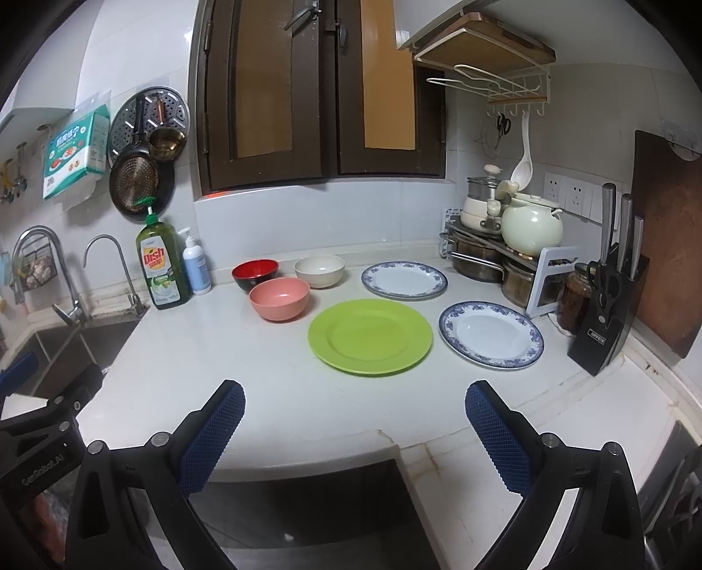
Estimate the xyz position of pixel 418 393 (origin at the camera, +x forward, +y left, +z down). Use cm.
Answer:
(36.4, -9.2, 13.3)

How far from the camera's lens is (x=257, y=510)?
241 mm

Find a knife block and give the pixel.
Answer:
(610, 307)

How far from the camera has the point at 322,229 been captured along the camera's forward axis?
72.6cm

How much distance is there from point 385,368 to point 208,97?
0.813 metres

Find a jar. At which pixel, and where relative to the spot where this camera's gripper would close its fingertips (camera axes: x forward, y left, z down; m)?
(575,298), offset (0.298, -0.462, -0.040)

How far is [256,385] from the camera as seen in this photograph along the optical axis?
382 millimetres

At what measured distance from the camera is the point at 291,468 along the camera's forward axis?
269 millimetres

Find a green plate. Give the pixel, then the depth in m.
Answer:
[370,336], 0.485 m

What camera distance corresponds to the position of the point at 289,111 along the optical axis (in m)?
0.601

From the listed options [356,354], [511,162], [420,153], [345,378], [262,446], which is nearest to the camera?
[262,446]

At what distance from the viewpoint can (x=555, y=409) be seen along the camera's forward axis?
11.85 inches

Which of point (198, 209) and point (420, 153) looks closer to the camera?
point (198, 209)

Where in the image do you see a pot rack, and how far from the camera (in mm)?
(505, 250), 544 mm

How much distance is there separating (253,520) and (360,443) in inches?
6.82

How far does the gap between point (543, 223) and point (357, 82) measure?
625 millimetres

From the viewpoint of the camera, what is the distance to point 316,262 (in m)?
0.718

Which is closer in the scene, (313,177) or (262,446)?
(262,446)

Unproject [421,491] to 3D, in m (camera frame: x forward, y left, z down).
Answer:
(0.234, -0.073, 0.207)

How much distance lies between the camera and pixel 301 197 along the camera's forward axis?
0.671 metres

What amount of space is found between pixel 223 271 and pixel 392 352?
52.9 centimetres
